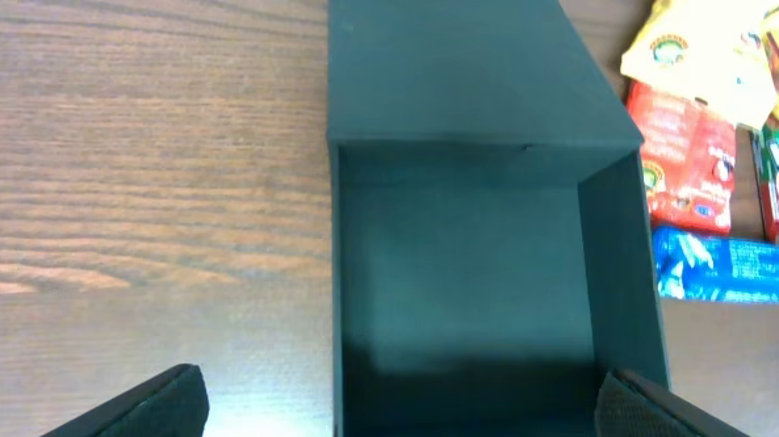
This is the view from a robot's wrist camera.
Prompt: Given the fingertips' 10 cm straight-line range, does the blue packet @ (712, 268) lie out of range?
(A) No
(B) Yes
Response: (B)

Prompt: As seen in the frame, on which horizontal side of the fingertips is the yellow snack packet @ (694, 54)?
(A) left
(B) right
Response: (B)

Prompt: From the blue packet @ (712, 268), which vertical direction in the image leads to the yellow snack packet @ (694, 54)? Choose up or down.
(A) down
(B) up
Response: (B)

Prompt: Will the fingertips stop short of the yellow snack packet @ (694, 54) if the gripper is pushed forward 40 cm?
(A) Yes
(B) No
Response: (B)

